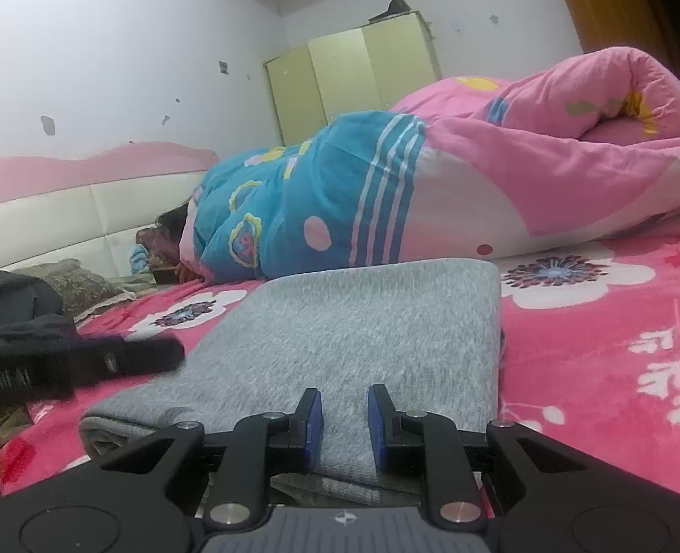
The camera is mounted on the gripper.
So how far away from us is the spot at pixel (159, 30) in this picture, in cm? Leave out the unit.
164.3

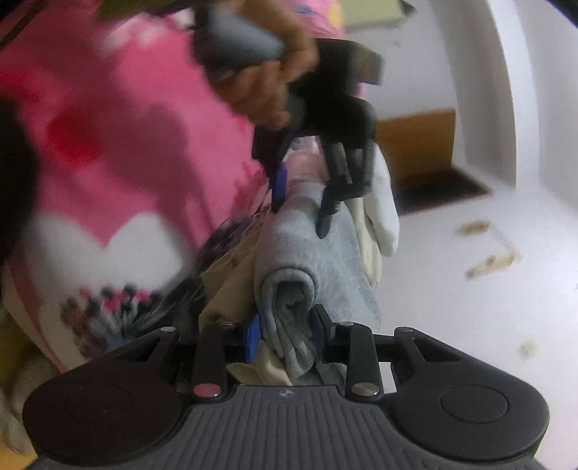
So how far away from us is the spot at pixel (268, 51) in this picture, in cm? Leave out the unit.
13.7

